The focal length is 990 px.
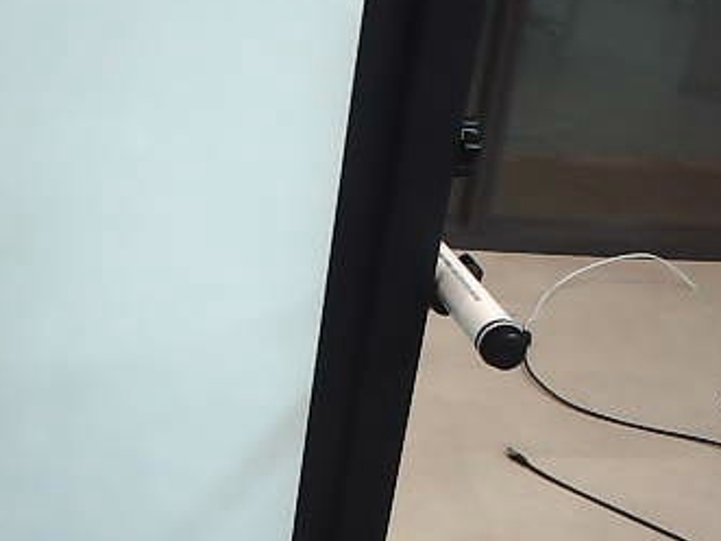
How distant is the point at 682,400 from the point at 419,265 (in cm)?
177.5

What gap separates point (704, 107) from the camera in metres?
2.473

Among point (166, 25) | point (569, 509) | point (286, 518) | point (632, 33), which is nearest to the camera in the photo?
point (166, 25)

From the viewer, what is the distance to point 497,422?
1823mm

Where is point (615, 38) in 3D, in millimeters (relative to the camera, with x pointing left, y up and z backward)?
(-586, 536, -2365)

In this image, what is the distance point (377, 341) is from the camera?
358 millimetres

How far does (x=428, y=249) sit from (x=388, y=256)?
14mm

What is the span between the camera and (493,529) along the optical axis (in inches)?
60.47

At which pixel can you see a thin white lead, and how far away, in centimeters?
(634, 258), 260.6 centimeters

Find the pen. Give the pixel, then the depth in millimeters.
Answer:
(478, 313), 324 millimeters

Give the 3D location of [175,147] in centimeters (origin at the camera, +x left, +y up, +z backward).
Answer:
(6.1, 4.1, -32.4)

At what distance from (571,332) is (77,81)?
6.521ft

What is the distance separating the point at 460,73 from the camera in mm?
320

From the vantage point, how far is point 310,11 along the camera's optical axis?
1.034 feet

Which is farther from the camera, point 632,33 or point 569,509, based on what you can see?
point 632,33

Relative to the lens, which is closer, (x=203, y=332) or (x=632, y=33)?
(x=203, y=332)

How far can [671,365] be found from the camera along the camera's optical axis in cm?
212.8

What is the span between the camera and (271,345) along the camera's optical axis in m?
0.363

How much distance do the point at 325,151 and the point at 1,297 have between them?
122 mm
